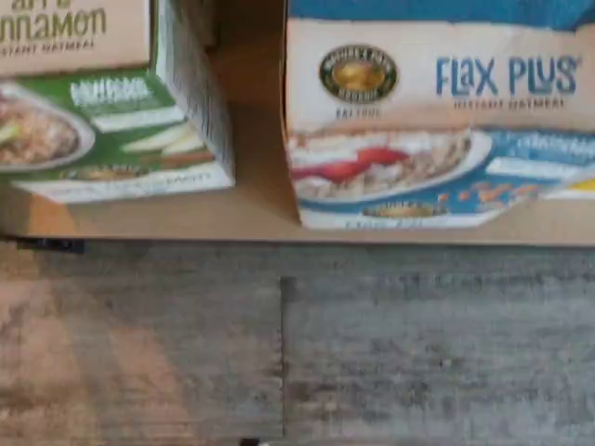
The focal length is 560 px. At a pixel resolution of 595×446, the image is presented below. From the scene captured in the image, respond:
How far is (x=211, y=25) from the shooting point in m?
0.395

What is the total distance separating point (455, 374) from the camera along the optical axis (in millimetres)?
467

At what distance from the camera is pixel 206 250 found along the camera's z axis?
0.484m

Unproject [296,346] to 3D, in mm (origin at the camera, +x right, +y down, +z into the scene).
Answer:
(-8, 96, 474)

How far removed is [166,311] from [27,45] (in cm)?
30.5

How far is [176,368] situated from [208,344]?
0.034 metres

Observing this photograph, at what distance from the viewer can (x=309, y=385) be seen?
0.470 m

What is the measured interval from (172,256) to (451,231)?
0.236 m

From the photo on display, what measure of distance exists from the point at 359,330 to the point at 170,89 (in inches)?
11.81

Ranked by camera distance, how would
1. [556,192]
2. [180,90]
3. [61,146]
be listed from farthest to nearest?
[556,192] → [61,146] → [180,90]

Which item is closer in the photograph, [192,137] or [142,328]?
[192,137]

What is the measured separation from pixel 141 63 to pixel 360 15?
8.3 centimetres

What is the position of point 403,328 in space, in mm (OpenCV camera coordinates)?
(82, 80, 472)

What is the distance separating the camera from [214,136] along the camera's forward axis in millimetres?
319

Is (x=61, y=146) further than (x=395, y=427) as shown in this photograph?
No

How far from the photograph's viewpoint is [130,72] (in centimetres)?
20.5

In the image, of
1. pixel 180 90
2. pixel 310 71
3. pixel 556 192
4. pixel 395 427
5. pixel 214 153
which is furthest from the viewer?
pixel 395 427

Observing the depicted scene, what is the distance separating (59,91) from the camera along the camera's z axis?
0.212 m

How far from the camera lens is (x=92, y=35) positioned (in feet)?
0.684

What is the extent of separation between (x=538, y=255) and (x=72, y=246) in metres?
0.395

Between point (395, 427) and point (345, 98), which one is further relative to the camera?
point (395, 427)

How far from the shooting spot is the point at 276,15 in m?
0.419

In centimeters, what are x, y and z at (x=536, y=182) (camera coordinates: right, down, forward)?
(10.6, -2.3, 25.9)
